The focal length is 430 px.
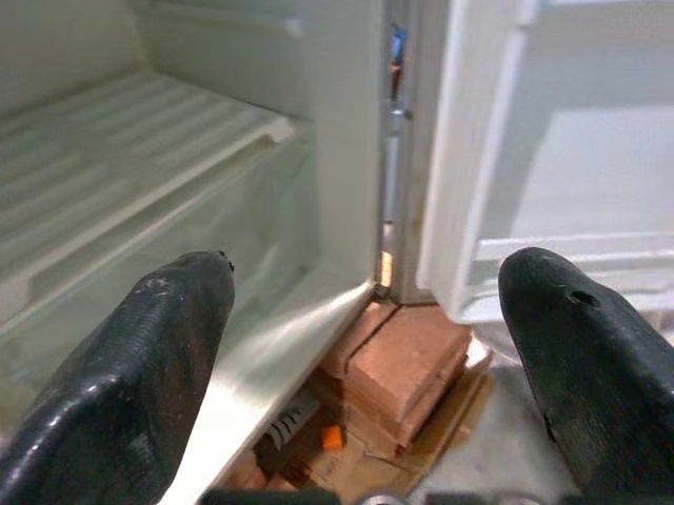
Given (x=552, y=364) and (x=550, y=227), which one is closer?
(x=552, y=364)

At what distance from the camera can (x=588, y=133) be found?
0.42m

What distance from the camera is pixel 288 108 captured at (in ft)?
1.55

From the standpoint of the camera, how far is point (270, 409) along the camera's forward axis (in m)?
0.46

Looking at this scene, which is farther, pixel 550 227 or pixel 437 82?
pixel 550 227

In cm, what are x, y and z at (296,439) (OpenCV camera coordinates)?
(-7.3, 29.4, 66.9)

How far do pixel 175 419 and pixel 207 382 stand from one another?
17 mm

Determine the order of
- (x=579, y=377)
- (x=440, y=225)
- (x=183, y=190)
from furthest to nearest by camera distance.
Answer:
1. (x=440, y=225)
2. (x=183, y=190)
3. (x=579, y=377)

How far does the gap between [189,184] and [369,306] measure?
336mm

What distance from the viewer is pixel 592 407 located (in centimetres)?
6.9

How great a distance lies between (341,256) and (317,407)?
0.901 feet

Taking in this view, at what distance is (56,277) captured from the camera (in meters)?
0.29

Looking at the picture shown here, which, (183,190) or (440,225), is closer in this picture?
(183,190)

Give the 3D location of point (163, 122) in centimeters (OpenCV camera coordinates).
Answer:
(-17.7, -12.9, 41.5)

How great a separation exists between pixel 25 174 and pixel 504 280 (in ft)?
1.30

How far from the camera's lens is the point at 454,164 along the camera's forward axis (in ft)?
1.32

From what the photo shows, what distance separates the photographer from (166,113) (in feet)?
1.41

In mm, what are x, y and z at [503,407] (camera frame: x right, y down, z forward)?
(277, 265, 726)

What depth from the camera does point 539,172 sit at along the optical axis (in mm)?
451

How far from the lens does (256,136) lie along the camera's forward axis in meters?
0.41

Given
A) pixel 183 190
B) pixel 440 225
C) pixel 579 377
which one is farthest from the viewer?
pixel 440 225

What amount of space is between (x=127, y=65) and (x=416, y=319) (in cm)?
51.2

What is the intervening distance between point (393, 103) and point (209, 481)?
409 millimetres
